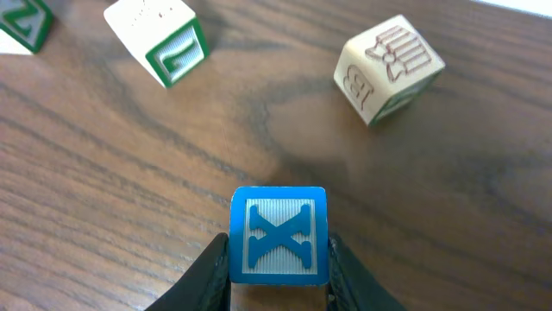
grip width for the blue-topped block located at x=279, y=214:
3.0 centimeters
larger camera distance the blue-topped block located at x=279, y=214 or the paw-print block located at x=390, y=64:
the paw-print block
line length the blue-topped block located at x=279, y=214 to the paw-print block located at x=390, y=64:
7.5 centimeters
